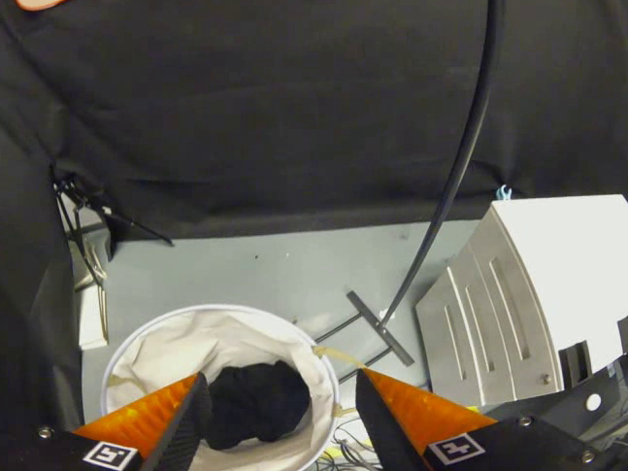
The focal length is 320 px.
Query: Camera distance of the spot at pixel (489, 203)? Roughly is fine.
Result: about 48 inches
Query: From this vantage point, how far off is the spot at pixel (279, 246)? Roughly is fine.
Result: about 48 inches
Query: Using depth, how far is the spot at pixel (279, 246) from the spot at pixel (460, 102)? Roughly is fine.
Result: about 35 inches
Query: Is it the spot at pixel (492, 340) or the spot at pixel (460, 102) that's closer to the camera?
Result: the spot at pixel (492, 340)
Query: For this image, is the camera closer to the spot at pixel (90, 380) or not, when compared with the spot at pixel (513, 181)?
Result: yep
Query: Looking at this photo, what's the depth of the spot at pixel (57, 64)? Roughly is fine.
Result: about 18 inches
